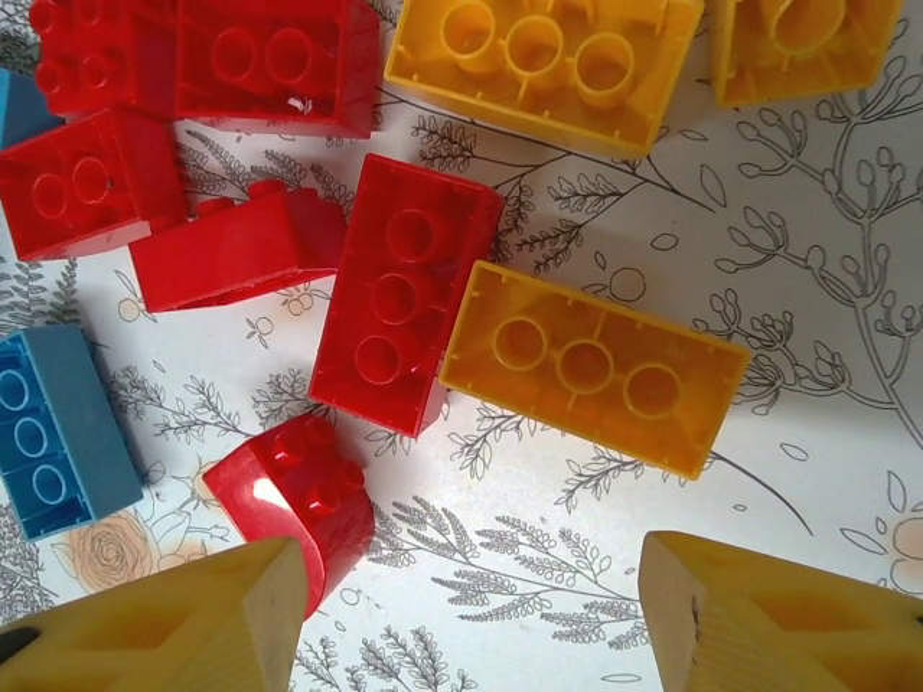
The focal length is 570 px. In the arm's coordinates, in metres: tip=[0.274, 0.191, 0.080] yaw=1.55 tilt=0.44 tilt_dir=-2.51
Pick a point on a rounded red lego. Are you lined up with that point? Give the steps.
Rounded red lego: pixel (296, 498)
Going straight down, the gripper lands at: (534, 450)
Offset right in the image ≈ -0.058 m
Offset up in the image ≈ -0.008 m
Image right, in the arm's axes = (cos(yaw), sin(yaw)) = (cos(1.55), sin(1.55)) = (0.021, 1.000)
Image up, in the arm's axes = (-sin(yaw), cos(yaw)) = (-1.000, 0.021)
Move = offset right × image right + offset up × image up = -0.058 × (0.021, 1.000) + (-0.008) × (-1.000, 0.021) = (0.007, -0.058) m
Target = tip + move = (0.274, 0.191) + (0.007, -0.058) = (0.281, 0.133) m
Distance to move = √(0.007² + (-0.058)²) = 0.058 m
Lined up (within 0.02 m)? 0.058 ≥ 0.02, so no
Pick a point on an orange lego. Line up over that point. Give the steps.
Orange lego: pixel (594, 368)
Going straight down, the gripper lands at: (534, 450)
Offset right in the image ≈ 0.016 m
Offset up in the image ≈ 0.026 m
Image right, in the arm's axes = (cos(yaw), sin(yaw)) = (cos(1.55), sin(1.55)) = (0.021, 1.000)
Image up, in the arm's axes = (-sin(yaw), cos(yaw)) = (-1.000, 0.021)
Move = offset right × image right + offset up × image up = 0.016 × (0.021, 1.000) + 0.026 × (-1.000, 0.021) = (-0.026, 0.017) m
Target = tip + move = (0.274, 0.191) + (-0.026, 0.017) = (0.248, 0.208) m
Distance to move = √((-0.026)² + 0.017²) = 0.031 m
Lined up before the move (within 0.02 m)? 0.031 ≥ 0.02, so no
